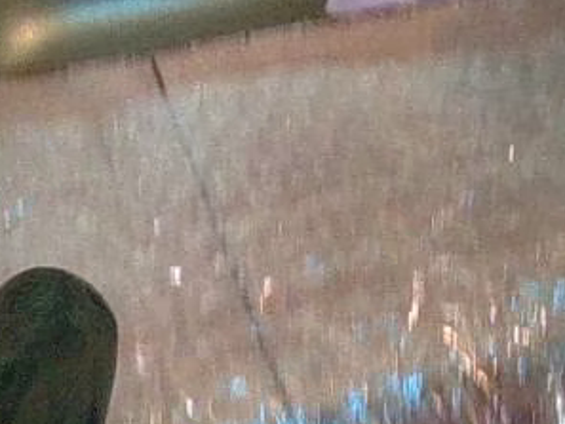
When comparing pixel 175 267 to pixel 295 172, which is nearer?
pixel 175 267

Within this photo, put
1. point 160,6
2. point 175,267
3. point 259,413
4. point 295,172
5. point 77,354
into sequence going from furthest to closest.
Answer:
1. point 160,6
2. point 295,172
3. point 175,267
4. point 259,413
5. point 77,354

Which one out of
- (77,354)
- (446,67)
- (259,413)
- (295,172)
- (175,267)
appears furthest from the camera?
(446,67)

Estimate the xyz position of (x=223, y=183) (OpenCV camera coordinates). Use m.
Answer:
(-0.014, -0.007, 0.192)

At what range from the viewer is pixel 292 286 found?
167 millimetres

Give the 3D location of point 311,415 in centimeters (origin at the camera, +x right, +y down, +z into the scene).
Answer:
(0.5, 3.9, 14.5)

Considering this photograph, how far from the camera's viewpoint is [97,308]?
9.8cm

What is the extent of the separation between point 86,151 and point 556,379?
0.420 ft

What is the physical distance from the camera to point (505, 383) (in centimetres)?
15.2

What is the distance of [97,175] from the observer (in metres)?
0.196

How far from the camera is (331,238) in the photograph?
17.7 centimetres

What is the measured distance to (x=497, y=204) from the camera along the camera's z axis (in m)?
0.185

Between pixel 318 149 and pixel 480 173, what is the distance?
4.2 centimetres

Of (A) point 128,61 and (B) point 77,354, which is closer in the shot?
(B) point 77,354

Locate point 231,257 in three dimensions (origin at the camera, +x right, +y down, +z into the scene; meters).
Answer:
(-0.011, 0.010, 0.174)

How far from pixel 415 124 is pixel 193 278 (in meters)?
0.078

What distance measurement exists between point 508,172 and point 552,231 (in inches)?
0.87

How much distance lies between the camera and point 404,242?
176 millimetres

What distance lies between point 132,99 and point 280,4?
0.366 meters

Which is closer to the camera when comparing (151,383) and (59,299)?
(59,299)

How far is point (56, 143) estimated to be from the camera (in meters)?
0.207

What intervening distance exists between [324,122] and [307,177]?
2.3cm

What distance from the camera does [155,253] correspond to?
175 mm
